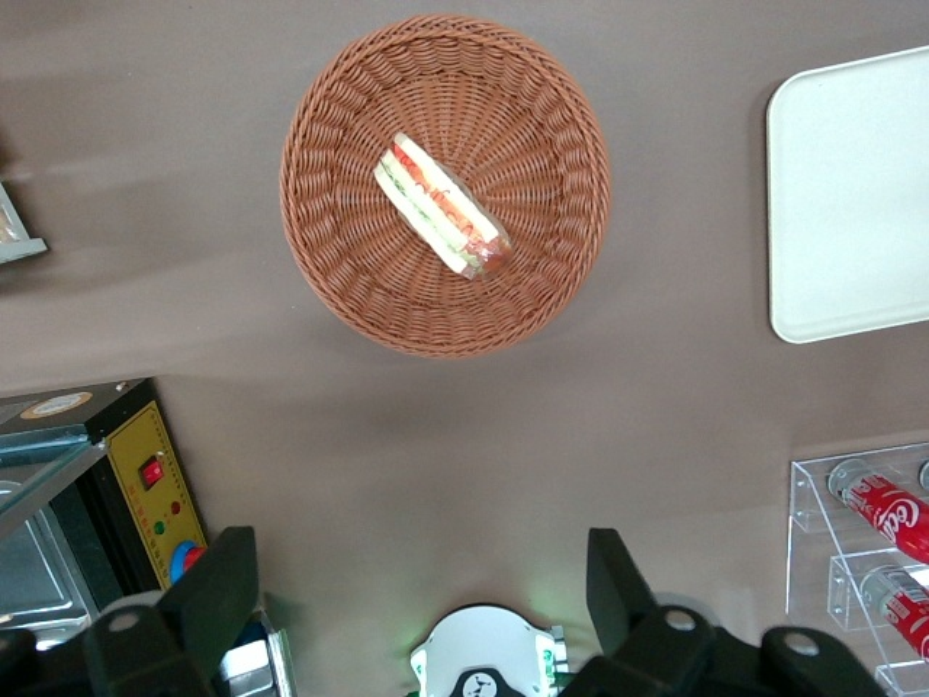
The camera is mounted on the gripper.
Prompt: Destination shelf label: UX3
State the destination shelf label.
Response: UX3

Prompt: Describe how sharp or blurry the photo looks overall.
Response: Mostly sharp, slightly soft

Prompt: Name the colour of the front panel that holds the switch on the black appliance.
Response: The panel is yellow.

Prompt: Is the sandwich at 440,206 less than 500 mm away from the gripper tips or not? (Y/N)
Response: Y.

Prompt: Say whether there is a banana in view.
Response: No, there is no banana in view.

